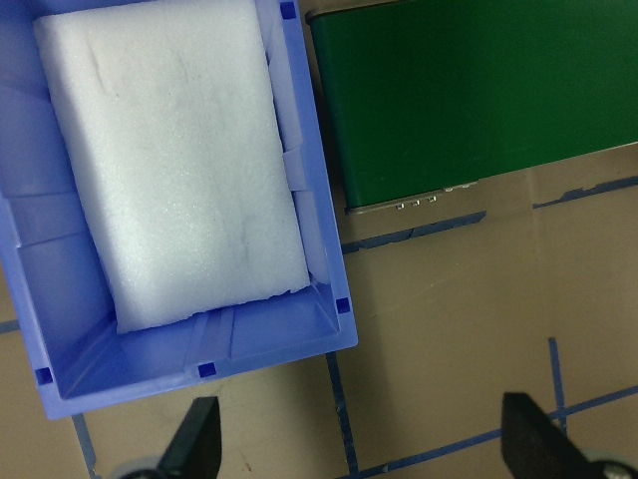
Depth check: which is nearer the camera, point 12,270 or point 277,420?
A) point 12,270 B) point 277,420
A
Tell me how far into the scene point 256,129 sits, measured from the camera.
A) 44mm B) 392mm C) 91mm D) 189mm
B
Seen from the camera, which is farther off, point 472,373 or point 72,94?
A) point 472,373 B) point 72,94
A
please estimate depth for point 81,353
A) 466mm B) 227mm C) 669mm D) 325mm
D
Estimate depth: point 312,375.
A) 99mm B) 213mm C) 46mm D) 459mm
D
